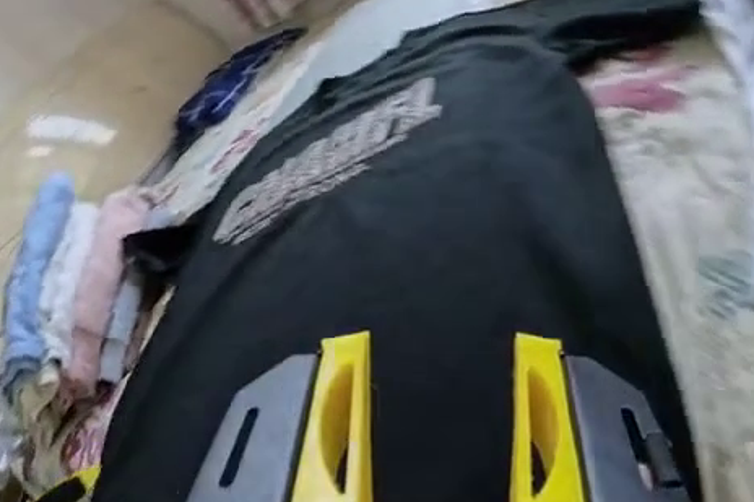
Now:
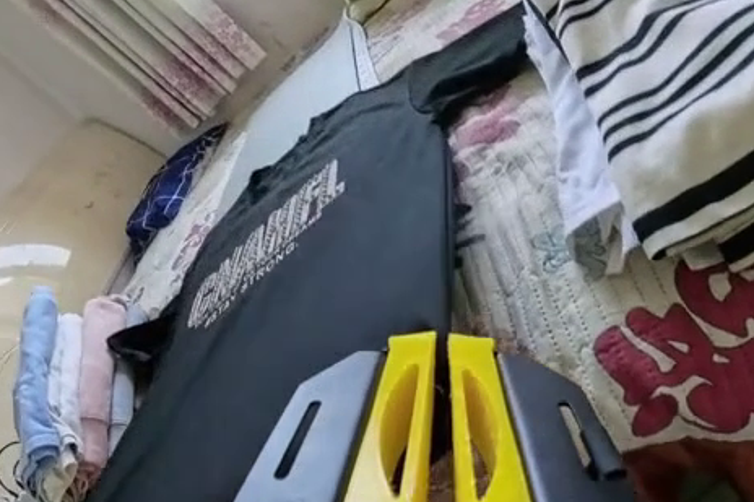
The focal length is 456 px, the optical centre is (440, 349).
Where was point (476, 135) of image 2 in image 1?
[624, 96]
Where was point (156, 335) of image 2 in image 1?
[178, 244]
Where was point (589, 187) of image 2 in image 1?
out of view
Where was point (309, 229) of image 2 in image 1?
[385, 152]
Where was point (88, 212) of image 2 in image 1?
[139, 94]
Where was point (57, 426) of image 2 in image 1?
[43, 334]
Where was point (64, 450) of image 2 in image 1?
[46, 364]
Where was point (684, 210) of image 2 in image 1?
out of view
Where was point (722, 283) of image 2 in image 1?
out of view
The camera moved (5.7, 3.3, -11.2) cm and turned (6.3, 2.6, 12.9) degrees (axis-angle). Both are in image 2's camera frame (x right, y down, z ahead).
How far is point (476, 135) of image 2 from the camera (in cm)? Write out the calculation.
In image 1: (624, 96)
Lens distortion: too large to triangulate
Estimated depth: about 49.3 cm
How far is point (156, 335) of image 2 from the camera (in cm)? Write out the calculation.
In image 1: (178, 244)
Lens distortion: too large to triangulate
Estimated depth: about 84.3 cm
